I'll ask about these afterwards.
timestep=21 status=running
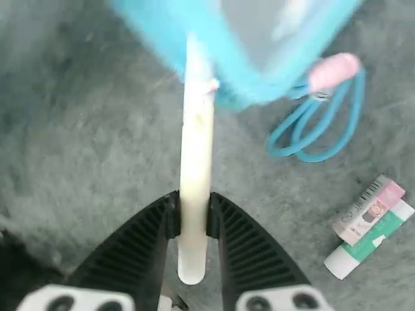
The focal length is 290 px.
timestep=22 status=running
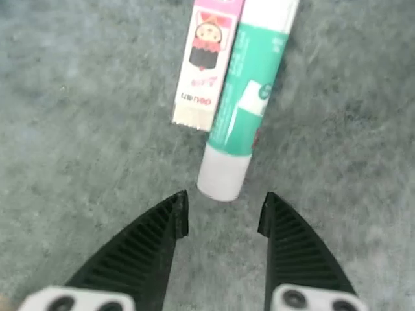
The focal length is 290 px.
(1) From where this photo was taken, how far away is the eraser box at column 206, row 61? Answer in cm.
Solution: approximately 11 centimetres
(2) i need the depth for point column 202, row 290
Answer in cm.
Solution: approximately 17 centimetres
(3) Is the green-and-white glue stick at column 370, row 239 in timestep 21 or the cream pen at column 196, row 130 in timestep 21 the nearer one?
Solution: the cream pen
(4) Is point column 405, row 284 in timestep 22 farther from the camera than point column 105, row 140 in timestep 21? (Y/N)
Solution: N
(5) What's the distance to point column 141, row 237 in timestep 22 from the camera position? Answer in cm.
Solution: approximately 10 centimetres
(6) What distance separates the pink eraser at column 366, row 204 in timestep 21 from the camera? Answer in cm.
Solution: approximately 24 centimetres
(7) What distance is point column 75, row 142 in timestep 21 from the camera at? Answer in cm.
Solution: approximately 22 centimetres
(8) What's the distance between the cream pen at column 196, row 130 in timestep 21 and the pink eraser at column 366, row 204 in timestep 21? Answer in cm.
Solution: approximately 18 centimetres
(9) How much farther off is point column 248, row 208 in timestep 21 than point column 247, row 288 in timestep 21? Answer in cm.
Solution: approximately 16 centimetres
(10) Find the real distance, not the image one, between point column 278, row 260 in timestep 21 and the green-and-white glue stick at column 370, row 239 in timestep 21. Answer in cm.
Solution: approximately 18 centimetres
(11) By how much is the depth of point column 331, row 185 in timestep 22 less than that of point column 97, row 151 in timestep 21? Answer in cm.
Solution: 7 centimetres
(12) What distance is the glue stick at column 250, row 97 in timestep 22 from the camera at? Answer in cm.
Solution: approximately 11 centimetres
